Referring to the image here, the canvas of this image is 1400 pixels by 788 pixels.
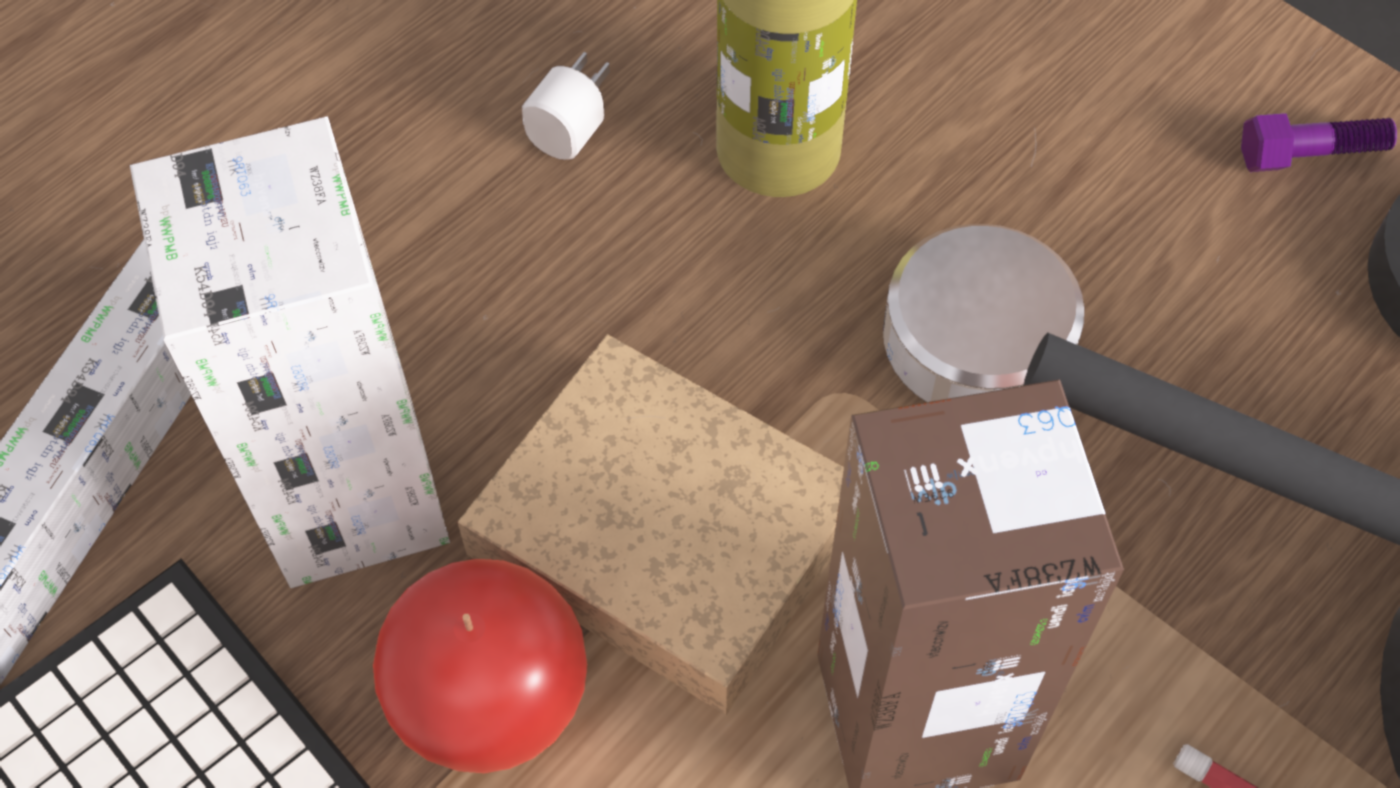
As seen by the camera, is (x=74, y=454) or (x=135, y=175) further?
(x=74, y=454)

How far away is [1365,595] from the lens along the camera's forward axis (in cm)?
73.8

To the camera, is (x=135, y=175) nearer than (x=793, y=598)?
Yes

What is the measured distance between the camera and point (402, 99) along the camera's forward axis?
0.87 meters

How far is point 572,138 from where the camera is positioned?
2.722 ft

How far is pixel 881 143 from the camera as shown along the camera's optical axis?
85.6 centimetres

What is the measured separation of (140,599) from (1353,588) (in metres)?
0.50

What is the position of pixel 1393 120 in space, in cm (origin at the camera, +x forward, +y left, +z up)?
(86.2, -33.6, 13.3)

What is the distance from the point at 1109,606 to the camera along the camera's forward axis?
73.5 centimetres

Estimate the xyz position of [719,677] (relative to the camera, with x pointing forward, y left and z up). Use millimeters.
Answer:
(686, -8, -109)

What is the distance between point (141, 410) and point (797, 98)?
0.31m

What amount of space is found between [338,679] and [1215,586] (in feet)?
1.19

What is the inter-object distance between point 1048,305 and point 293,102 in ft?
1.25

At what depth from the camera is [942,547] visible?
1.727ft

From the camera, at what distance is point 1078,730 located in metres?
0.71

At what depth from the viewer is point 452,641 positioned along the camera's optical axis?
0.65 metres

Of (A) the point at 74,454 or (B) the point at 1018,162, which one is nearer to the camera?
(A) the point at 74,454
